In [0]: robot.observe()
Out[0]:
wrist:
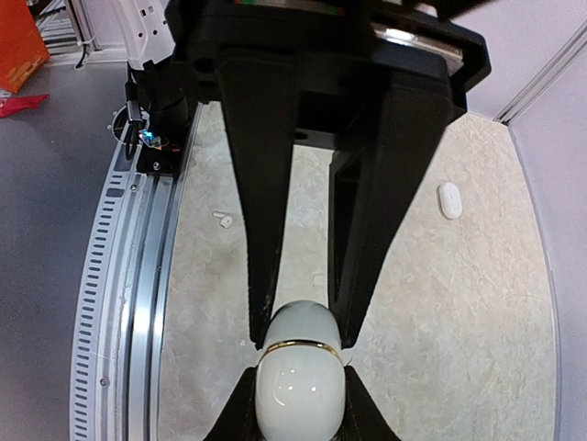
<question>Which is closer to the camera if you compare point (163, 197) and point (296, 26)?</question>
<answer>point (296, 26)</answer>
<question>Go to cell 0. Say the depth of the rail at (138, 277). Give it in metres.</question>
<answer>0.375m</answer>
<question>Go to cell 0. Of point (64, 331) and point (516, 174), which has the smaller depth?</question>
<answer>point (64, 331)</answer>
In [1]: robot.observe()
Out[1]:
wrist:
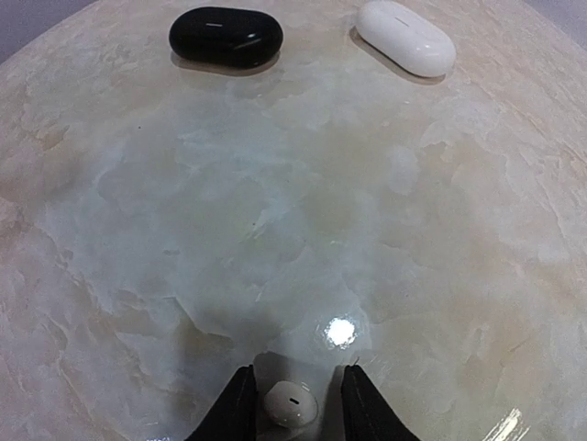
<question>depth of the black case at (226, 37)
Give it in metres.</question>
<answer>0.140m</answer>
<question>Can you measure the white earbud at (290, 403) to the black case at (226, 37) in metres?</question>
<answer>0.163m</answer>
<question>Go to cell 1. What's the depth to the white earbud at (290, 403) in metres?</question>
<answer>0.085m</answer>
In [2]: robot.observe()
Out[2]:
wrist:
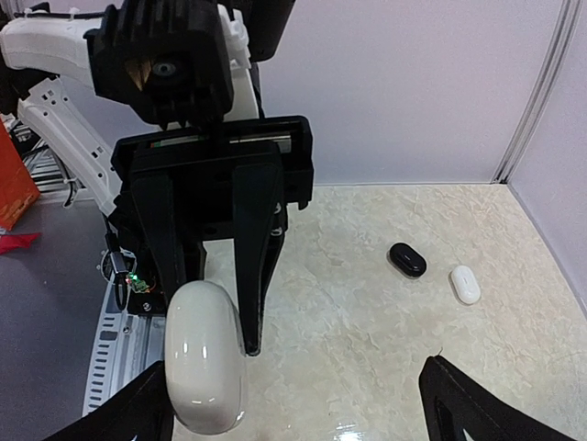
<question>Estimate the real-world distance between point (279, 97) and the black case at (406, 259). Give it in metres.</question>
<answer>0.343m</answer>
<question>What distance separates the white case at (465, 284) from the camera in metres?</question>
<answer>0.428m</answer>
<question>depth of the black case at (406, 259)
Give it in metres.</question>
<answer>0.460m</answer>
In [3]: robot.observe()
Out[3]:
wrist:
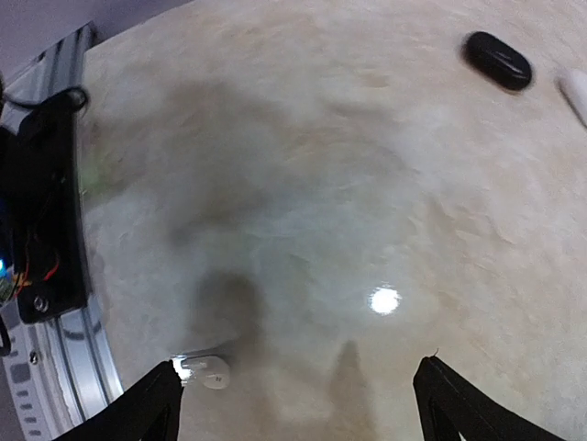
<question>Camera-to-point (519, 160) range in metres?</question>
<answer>0.187m</answer>
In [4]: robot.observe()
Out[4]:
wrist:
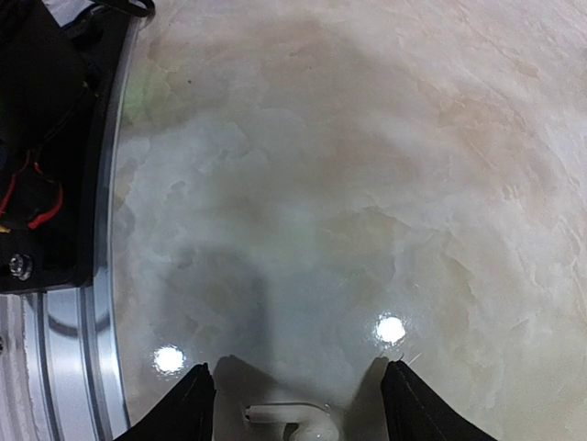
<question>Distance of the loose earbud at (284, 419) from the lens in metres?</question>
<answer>0.092m</answer>
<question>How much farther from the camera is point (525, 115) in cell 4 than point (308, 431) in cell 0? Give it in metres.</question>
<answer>0.070m</answer>
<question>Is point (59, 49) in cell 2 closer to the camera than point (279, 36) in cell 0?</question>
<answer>no</answer>
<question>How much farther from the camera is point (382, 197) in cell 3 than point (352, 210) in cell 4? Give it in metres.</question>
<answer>0.068m</answer>
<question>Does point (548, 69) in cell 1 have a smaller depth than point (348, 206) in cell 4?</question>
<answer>no</answer>
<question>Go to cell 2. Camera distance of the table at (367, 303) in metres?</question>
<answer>0.430m</answer>
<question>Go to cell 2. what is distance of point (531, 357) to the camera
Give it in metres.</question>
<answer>0.354m</answer>
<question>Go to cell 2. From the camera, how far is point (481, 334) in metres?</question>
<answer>0.389m</answer>
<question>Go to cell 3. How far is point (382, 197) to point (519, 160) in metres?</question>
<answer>0.117m</answer>
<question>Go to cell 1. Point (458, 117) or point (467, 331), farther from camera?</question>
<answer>point (458, 117)</answer>
